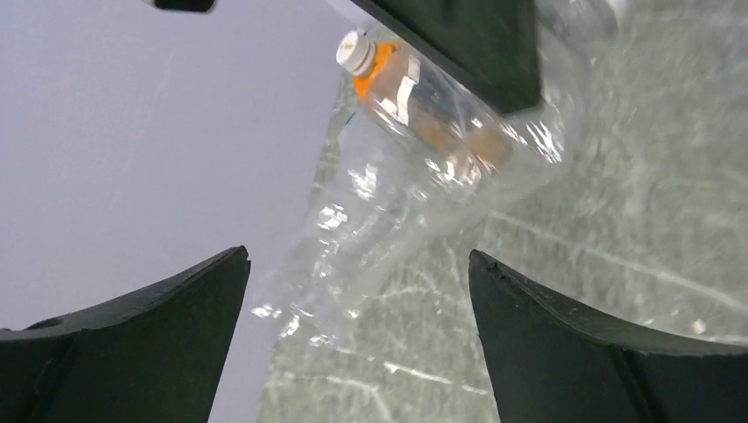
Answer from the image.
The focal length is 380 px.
<question>How much left-right adjustment before the fingers are lined up with the white cap near <356, 48>? [millimeters] No need to be exact.</question>
<answer>Left 9 mm</answer>
<question>How far must you still advance to be level with the white cap near <356, 48>? [millimeters] No need to be exact.</question>
<answer>216 mm</answer>
